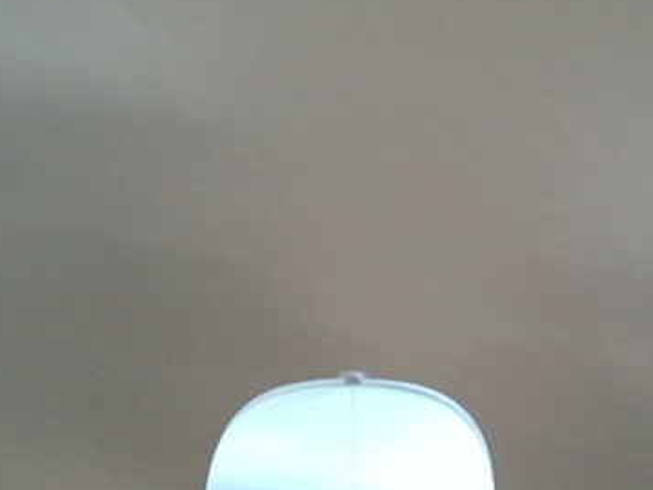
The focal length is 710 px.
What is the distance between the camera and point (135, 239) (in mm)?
305

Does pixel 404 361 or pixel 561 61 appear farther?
pixel 404 361

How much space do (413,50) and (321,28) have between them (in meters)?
0.037

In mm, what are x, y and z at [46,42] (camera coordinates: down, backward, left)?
(-80, -302, 111)

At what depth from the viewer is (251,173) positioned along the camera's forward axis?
29.5cm

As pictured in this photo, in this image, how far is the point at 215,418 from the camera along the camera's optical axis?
30.8cm

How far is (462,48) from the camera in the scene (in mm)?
278

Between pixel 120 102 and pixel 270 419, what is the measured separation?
0.679 ft

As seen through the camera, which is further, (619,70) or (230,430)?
(619,70)

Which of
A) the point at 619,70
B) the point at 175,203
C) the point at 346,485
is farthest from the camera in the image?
the point at 175,203

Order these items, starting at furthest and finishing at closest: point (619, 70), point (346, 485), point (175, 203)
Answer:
point (175, 203) > point (619, 70) > point (346, 485)

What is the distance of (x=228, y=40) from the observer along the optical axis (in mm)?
291

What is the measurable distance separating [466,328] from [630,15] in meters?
0.138

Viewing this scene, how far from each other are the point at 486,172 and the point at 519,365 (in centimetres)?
8.1

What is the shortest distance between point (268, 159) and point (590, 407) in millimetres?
169

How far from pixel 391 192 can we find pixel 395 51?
0.055 metres

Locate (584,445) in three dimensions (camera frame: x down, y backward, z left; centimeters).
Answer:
(8.5, -28.5, -11.0)

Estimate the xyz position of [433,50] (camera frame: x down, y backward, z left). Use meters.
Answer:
(-0.076, -0.280, -0.042)

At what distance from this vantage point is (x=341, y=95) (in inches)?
11.28

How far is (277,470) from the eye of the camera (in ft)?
0.411

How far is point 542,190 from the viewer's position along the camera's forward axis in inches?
10.96

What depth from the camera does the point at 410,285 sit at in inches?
11.41
